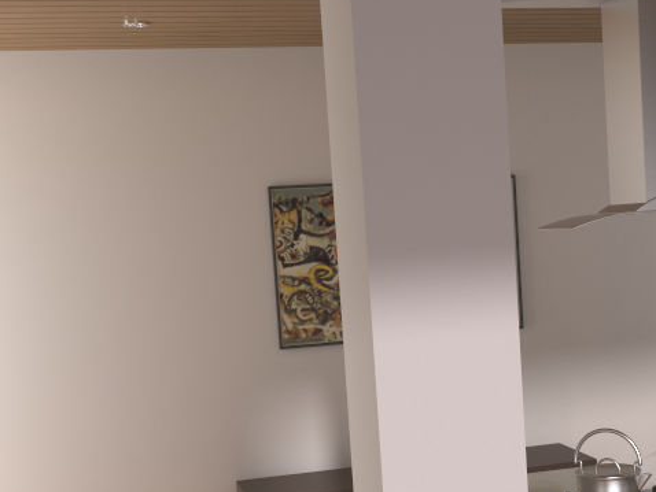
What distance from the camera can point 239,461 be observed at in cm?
603

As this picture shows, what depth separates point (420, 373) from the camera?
316 centimetres

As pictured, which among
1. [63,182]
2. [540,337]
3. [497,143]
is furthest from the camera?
[540,337]

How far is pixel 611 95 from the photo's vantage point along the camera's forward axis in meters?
3.55

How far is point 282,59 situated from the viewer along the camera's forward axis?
606 centimetres

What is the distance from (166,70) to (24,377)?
1590mm

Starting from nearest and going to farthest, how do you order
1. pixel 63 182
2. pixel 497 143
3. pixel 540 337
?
1. pixel 497 143
2. pixel 63 182
3. pixel 540 337

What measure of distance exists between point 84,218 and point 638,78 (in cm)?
324

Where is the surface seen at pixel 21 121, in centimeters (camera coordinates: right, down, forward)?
(-139, -56, 584)

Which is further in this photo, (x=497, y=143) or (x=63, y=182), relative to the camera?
(x=63, y=182)

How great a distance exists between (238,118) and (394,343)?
10.0ft

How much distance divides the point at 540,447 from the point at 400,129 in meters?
3.47

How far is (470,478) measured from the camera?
319 cm

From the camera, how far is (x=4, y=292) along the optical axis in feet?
19.1

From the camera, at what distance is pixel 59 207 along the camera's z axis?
588 cm

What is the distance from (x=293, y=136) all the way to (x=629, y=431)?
7.81ft

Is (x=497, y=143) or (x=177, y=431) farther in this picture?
(x=177, y=431)

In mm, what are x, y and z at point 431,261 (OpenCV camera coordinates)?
(270, 39, 3168)

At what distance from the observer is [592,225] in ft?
20.9

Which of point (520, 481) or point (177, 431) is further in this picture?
point (177, 431)

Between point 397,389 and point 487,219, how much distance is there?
507 mm

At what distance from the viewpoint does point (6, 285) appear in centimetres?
583

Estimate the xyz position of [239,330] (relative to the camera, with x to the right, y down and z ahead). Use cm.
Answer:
(-43, 42, 603)
